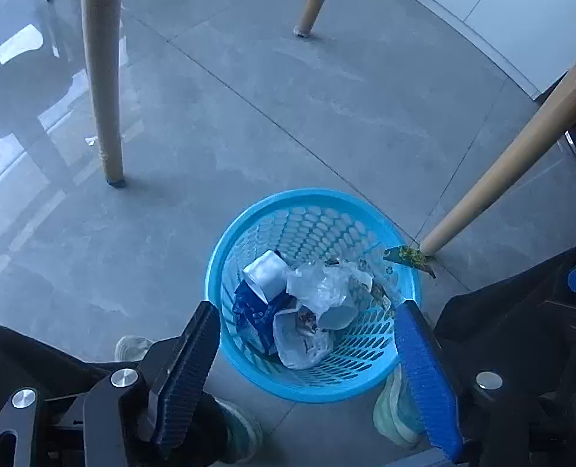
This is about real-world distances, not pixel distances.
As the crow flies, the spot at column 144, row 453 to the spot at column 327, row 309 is 48.7 cm.
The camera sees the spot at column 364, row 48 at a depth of 94.6 cm.
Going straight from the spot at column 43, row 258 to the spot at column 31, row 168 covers 21.5 cm.
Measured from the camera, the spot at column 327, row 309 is 53.9 cm away.
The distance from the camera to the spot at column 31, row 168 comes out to 65.1 cm.
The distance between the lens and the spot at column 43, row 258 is 60.4 cm.
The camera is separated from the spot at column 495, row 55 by 104.9 cm.
